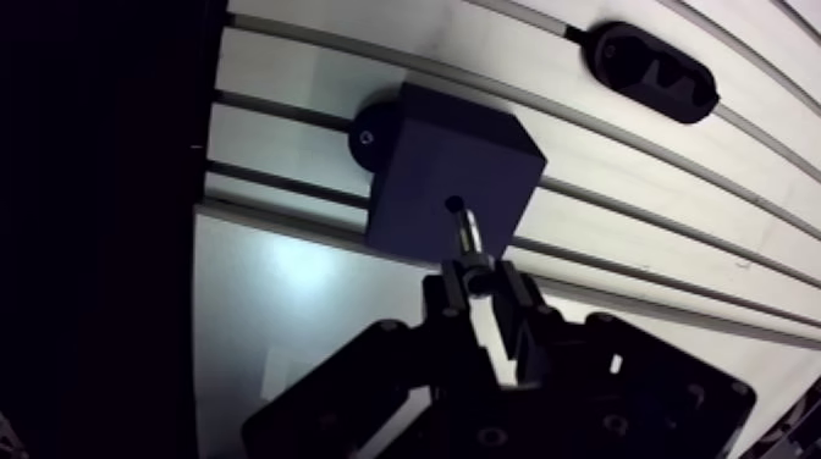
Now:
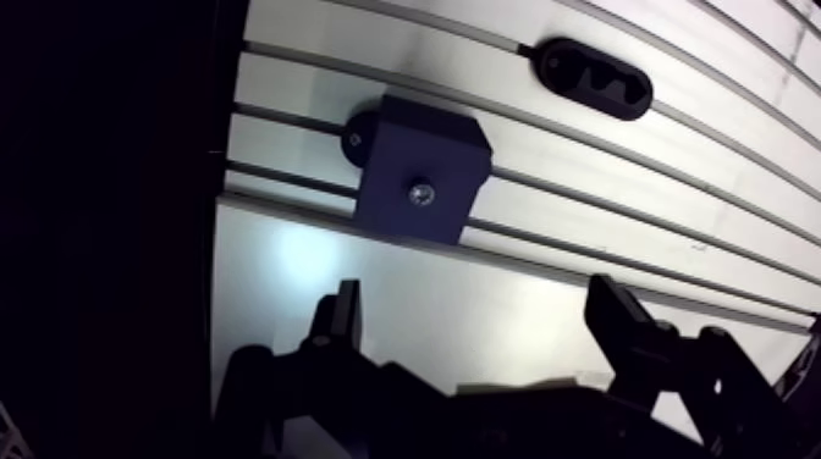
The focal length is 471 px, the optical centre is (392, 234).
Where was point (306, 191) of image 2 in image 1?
[303, 198]
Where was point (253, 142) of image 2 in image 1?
[239, 138]
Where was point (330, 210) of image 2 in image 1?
[334, 222]
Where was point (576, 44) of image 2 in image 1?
[636, 30]
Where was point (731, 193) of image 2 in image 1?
[780, 207]
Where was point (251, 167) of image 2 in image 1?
[236, 170]
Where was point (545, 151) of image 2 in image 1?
[592, 157]
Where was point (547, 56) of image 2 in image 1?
[603, 43]
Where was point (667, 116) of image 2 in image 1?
[726, 120]
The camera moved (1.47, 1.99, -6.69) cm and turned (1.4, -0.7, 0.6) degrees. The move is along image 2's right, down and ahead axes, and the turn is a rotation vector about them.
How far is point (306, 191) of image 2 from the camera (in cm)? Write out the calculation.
Match in image 1: (303, 198)
Lens distortion: small
Corrected for the turn = (303, 198) rotated by (-1.4, 0.7, -0.6) degrees = (309, 211)
Disparity in y = 211 − 191 = 20 px
Pixels from centre = 211 − 234 = -23 px
Depth = (focal length × move down − pixels from centre × move ahead) ÷ disparity = (471 × 1.99 − (-23) × (-6.69)) ÷ 20 = (937.29 − 153.87) ÷ 20 = 783.42 ÷ 20 = 39.2 cm
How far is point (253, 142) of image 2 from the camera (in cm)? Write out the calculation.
Match in image 1: (239, 138)
Lens distortion: too large to triangulate
Depth ≈ 36.0 cm
